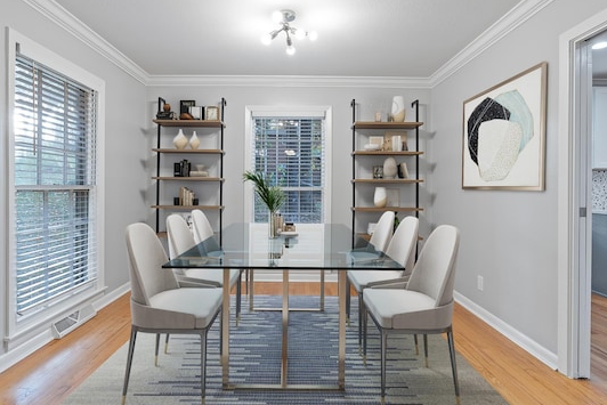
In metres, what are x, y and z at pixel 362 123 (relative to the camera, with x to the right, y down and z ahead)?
(0.68, -0.92, 4.24)

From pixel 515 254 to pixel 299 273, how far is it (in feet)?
8.32

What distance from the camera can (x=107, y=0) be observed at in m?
2.56

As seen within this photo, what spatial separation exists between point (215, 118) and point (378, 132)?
79.6 inches

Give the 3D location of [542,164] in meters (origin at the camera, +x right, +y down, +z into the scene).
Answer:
(1.63, -0.26, 2.55)

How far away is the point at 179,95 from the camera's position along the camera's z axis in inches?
176

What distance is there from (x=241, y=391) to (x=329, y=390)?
1.63 feet

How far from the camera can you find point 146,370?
2303 mm

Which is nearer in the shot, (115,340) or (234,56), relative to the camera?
(115,340)

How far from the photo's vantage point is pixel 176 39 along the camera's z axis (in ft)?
10.7

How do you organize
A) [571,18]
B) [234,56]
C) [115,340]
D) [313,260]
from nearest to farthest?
[313,260] → [571,18] → [115,340] → [234,56]

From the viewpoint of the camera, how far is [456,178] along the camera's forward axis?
3896mm

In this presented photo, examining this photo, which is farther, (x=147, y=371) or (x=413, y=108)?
(x=413, y=108)

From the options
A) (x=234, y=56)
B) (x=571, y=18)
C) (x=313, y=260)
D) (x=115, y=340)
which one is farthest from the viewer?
(x=234, y=56)

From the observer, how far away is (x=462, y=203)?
12.4 feet

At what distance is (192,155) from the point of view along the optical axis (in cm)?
449

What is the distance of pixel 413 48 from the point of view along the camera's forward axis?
3531mm

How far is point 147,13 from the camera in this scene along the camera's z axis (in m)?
2.75

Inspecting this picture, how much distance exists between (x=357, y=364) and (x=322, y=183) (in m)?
2.63

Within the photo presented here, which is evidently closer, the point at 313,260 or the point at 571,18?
the point at 313,260

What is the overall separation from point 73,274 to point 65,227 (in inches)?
16.6

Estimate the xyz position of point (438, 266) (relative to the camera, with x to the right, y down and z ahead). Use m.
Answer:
(0.78, 0.37, 2.16)

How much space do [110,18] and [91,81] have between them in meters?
0.63
